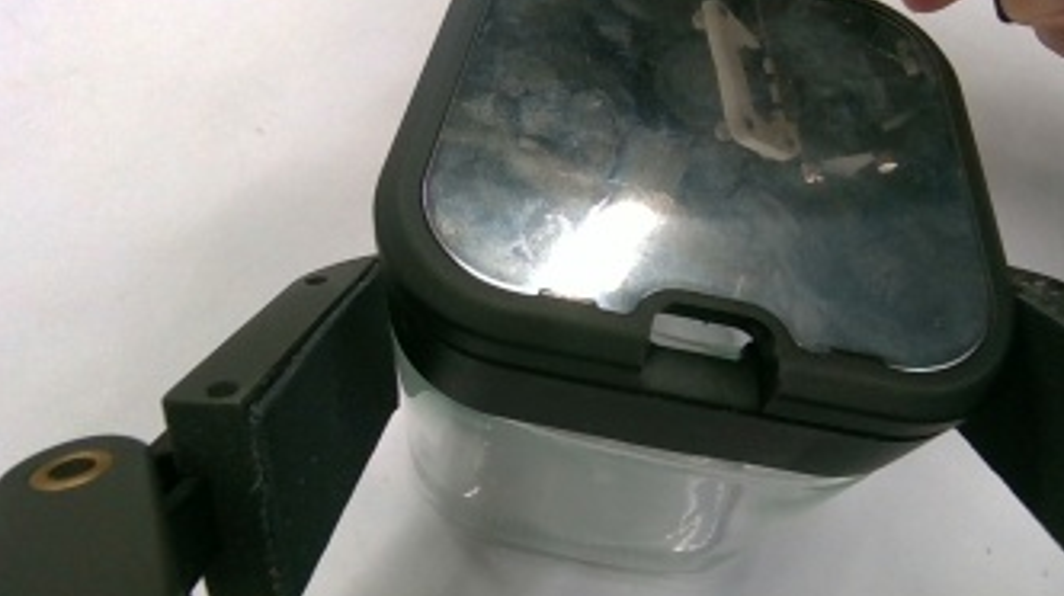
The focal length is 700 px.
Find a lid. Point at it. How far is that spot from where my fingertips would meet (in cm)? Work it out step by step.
Where the fingertips would meet: pixel (661, 297), depth ≈ 11.2 cm
Lid: pixel (706, 142), depth ≈ 8.5 cm
Forward = object depth - fingertip depth = 8.5 - 11.2 = -2.7 cm
Right of the fingertips ≈ 0.3 cm
Down from the fingertips ≈ -1.9 cm
Total distance = sqrt(forward^2 + right^2 + down^2) = sqrt((-2.7)^2 + 0.3^2 + (-1.9)^2) = 3.3 cm
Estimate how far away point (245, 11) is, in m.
0.210
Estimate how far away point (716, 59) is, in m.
0.093
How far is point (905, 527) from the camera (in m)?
0.157
